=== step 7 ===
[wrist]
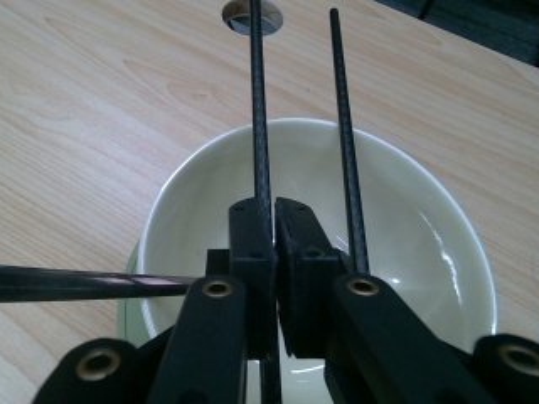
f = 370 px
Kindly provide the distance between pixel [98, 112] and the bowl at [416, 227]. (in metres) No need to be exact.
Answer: 0.20 meters
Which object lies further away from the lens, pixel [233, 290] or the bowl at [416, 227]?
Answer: the bowl at [416, 227]
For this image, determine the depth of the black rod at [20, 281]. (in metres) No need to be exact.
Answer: 0.06 meters
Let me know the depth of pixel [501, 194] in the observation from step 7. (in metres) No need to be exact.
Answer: 0.24 meters
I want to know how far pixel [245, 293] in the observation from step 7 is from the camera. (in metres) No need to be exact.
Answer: 0.07 meters
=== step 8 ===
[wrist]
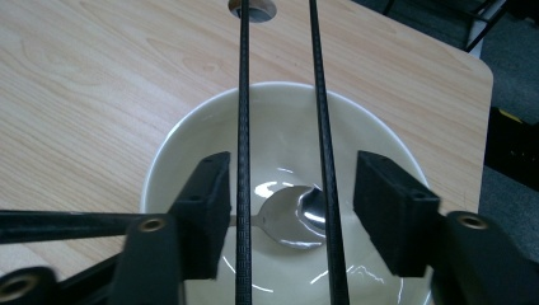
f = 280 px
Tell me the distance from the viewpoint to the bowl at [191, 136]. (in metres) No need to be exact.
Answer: 0.13 meters
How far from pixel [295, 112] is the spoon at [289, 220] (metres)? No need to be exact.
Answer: 0.06 meters
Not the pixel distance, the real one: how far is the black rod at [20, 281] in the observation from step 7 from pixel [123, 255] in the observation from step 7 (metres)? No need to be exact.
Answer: 0.12 meters
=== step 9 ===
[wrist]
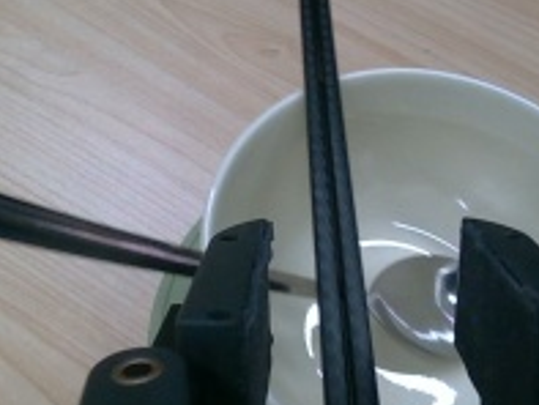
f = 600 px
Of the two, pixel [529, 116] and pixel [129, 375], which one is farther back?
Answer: pixel [529, 116]
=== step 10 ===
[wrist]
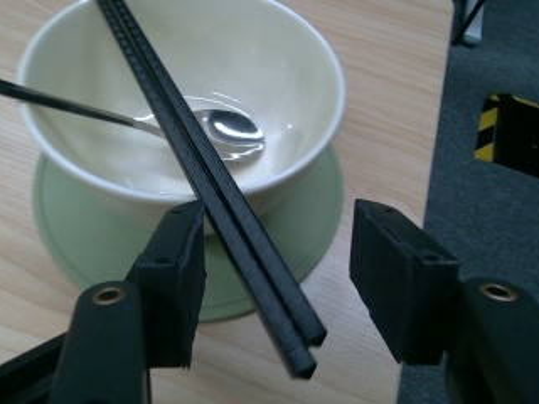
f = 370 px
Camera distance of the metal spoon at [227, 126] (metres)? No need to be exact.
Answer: 0.17 meters
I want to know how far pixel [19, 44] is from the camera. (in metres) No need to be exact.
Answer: 0.23 meters
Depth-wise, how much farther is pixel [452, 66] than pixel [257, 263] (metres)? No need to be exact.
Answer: 1.29 meters
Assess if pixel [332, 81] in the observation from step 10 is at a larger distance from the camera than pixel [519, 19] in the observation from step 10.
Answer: no
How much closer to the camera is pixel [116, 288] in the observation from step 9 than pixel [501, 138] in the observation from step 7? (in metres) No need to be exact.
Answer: 0.06 meters
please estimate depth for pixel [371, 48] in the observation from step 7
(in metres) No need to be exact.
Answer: 0.30 meters
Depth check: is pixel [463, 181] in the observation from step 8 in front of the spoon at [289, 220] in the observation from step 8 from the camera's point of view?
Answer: no
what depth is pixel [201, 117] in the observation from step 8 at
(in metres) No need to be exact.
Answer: 0.13 meters
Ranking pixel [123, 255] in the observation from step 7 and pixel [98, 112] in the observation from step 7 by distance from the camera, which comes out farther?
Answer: pixel [98, 112] in the observation from step 7
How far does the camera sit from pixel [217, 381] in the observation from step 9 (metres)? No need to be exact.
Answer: 0.07 meters
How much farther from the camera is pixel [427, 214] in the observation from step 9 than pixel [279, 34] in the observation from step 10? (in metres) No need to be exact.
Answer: 0.03 meters
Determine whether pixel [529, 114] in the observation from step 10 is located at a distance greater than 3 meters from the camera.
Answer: no
